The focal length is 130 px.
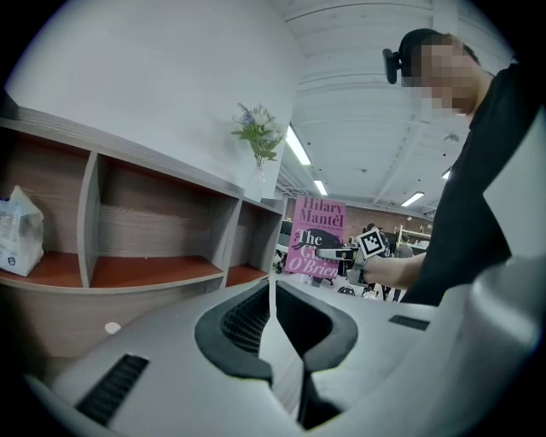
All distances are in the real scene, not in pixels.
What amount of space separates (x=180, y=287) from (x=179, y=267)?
13.6 centimetres

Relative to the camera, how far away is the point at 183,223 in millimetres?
337

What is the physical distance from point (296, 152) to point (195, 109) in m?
2.00

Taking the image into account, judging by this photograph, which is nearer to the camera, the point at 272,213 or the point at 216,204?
the point at 216,204

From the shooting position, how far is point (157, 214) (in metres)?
0.27

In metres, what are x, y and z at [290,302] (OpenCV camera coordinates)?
(0.012, 0.062, 0.084)

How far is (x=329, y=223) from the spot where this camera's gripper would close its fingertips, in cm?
31.9

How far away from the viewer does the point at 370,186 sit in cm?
322.7

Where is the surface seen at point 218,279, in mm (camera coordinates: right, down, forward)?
(-163, 181, 339)

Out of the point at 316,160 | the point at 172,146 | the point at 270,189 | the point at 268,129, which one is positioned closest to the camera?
the point at 172,146

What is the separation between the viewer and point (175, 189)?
0.30 m

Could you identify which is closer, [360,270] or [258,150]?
[360,270]

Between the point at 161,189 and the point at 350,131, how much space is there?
2466mm

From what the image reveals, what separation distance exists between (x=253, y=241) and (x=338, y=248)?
0.39 m

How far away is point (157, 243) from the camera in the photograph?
0.28 m

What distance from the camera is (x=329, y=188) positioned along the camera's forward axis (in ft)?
13.20

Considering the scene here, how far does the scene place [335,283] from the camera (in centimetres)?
262.4

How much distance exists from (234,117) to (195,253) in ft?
1.68

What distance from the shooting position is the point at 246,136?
0.37 metres

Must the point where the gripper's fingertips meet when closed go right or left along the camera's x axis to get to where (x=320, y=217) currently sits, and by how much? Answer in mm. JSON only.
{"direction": "right", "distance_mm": 135}

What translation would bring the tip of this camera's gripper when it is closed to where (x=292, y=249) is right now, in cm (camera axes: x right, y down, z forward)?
(4.6, 4.4, 27.4)

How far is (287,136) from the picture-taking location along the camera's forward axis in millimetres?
1656

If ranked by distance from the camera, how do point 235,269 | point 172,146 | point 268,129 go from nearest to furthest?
1. point 172,146
2. point 268,129
3. point 235,269

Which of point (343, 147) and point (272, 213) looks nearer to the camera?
point (272, 213)

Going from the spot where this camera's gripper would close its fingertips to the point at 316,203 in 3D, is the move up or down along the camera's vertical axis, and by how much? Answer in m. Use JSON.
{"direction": "up", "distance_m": 0.099}

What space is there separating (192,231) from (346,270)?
47.5 cm

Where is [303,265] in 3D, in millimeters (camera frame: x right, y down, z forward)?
(87, 145, 368)
